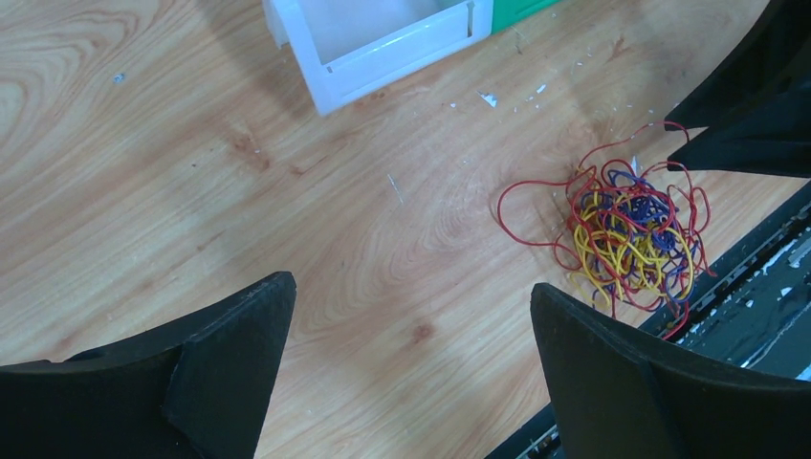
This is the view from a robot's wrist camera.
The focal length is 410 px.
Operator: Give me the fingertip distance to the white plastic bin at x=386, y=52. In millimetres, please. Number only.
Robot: 147
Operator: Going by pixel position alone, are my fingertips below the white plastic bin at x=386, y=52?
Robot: yes
